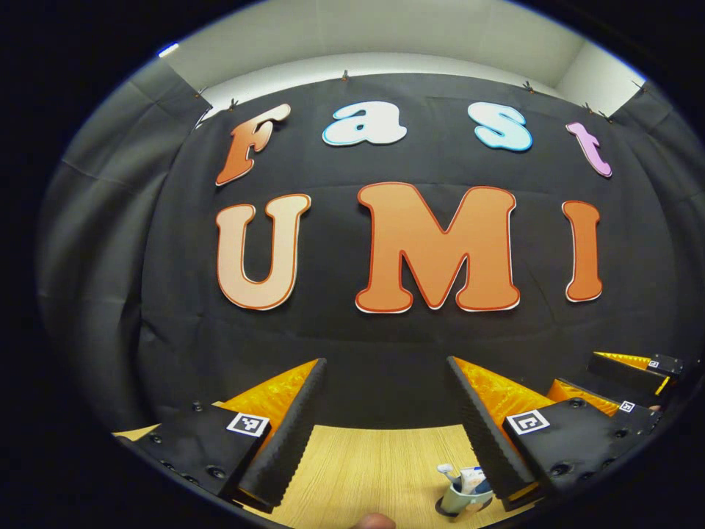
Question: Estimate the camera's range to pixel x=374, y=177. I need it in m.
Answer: 0.445 m.

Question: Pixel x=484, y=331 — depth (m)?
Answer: 0.369 m.

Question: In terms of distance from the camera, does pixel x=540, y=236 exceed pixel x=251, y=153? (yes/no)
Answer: No.

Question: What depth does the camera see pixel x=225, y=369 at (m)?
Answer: 0.486 m.

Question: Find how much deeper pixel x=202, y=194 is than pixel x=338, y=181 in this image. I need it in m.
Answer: 0.109 m.

